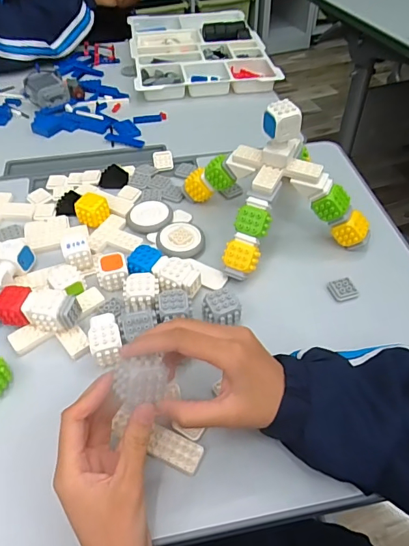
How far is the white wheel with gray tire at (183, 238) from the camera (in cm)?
53.4
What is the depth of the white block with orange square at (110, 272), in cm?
48.7
